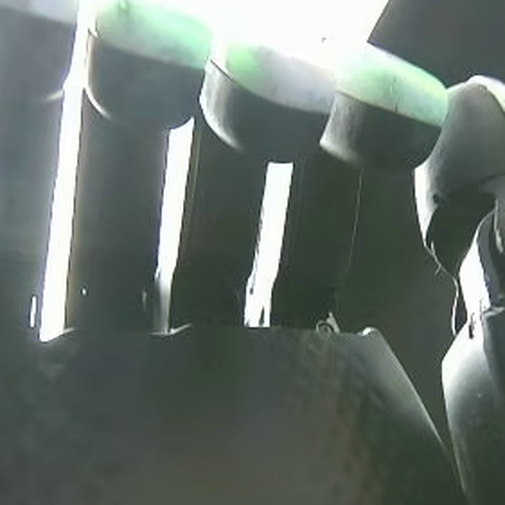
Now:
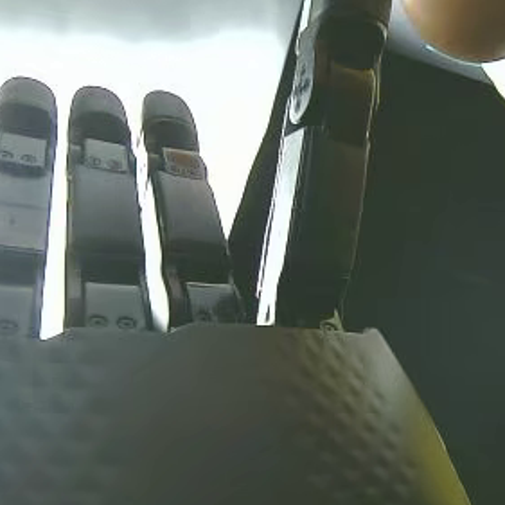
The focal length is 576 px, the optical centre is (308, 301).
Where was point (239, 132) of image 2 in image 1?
out of view
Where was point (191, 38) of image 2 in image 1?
out of view
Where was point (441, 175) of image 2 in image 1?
out of view
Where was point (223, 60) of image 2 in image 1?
out of view
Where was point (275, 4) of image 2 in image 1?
out of view
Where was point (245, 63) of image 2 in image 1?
out of view
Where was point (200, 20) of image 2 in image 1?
out of view
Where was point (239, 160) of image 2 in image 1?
out of view
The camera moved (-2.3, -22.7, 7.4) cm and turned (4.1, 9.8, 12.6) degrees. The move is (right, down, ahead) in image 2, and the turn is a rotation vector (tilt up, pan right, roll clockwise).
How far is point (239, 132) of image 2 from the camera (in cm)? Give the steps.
In image 1: out of view, so can't triangulate
Estimated depth ≈ 49.2 cm
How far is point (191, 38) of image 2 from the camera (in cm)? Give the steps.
In image 1: out of view, so can't triangulate
Estimated depth ≈ 40.3 cm
